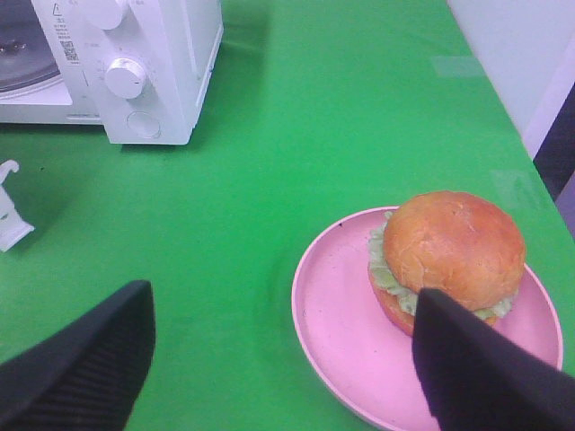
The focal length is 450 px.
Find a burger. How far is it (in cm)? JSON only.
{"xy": [446, 254], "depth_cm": 28.7}
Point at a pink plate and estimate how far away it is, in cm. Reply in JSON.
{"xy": [341, 332], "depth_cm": 36.5}
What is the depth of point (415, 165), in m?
0.504
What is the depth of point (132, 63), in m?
0.440
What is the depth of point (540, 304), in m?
0.360
